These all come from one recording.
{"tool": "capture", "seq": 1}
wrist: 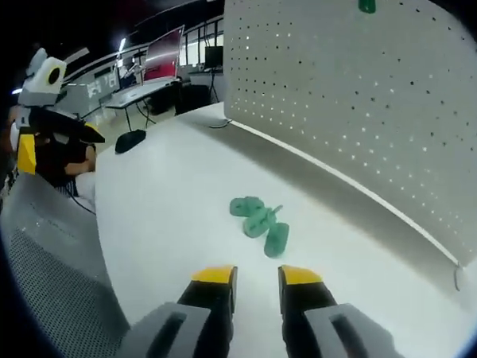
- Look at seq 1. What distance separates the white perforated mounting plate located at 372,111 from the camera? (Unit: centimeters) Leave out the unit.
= 16.9
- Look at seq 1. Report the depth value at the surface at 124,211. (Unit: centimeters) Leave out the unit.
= 22.1
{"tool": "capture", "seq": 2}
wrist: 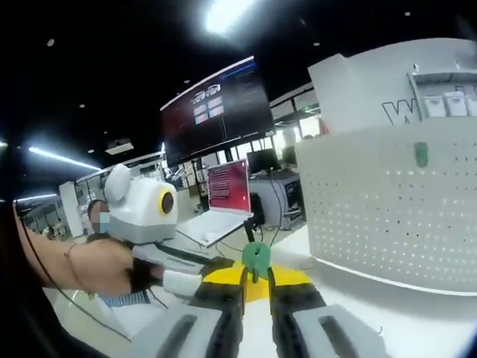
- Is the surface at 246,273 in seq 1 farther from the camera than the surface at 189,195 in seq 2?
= No.
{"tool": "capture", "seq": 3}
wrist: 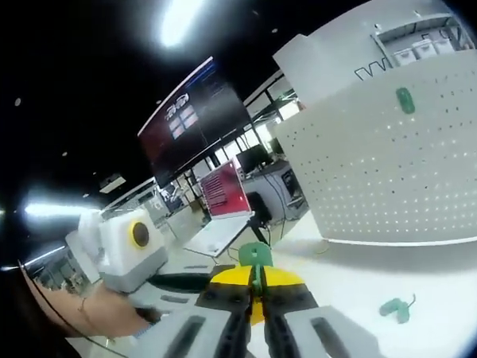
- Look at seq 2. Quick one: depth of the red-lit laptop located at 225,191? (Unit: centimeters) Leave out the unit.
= 84.0
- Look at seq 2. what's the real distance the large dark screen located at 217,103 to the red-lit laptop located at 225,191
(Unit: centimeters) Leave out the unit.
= 42.0
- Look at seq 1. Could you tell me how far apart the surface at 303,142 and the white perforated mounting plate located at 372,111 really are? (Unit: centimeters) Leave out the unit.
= 14.6
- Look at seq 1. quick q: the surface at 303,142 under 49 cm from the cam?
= Yes.
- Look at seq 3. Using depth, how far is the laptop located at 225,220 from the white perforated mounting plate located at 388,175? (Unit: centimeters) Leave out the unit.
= 71.9
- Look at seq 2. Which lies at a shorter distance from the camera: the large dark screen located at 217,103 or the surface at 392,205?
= surface at 392,205
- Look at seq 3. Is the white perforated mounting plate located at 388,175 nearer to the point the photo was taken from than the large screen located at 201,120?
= Yes.
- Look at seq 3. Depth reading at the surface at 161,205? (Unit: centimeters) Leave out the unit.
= 502.9
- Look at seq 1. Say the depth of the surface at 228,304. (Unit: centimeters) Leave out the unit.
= 6.4
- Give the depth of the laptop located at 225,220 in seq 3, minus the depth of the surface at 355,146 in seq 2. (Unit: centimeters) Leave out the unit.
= 53.6
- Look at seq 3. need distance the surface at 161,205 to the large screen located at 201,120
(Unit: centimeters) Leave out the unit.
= 510.4
